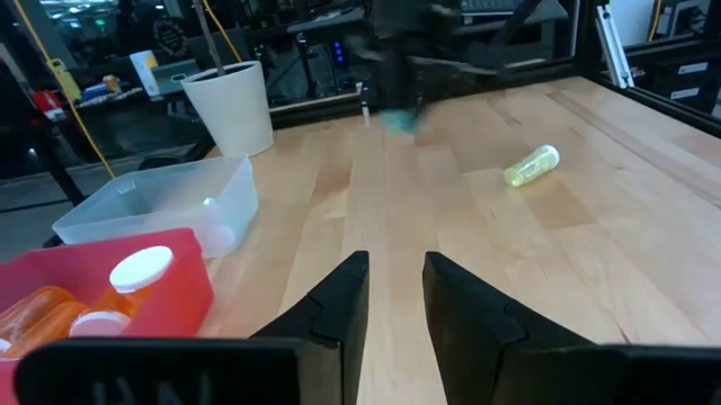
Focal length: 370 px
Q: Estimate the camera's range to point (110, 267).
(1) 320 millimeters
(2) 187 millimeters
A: 1
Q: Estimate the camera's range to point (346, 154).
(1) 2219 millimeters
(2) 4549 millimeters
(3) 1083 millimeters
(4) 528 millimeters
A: 4
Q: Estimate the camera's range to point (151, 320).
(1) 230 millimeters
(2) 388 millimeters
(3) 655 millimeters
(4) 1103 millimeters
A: 1
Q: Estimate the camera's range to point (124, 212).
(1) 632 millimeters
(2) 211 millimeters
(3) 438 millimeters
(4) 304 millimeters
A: 3
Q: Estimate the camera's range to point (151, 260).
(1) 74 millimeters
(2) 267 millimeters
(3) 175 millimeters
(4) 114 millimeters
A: 2
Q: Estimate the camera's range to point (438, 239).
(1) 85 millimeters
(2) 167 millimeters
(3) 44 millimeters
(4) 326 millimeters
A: 4
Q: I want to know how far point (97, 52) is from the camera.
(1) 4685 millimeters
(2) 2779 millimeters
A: 2
